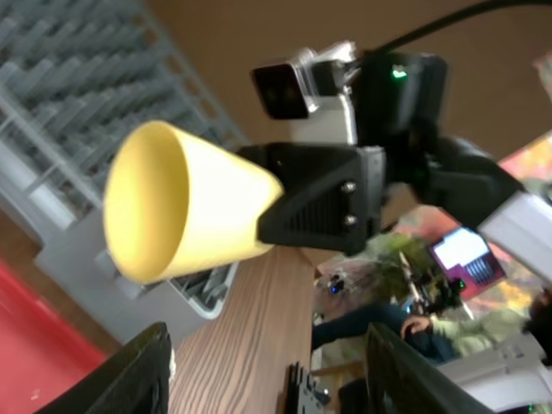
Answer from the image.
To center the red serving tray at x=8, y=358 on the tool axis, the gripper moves 22 centimetres left and 17 centimetres down.
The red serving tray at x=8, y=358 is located 31 centimetres from the end effector's fingertips.
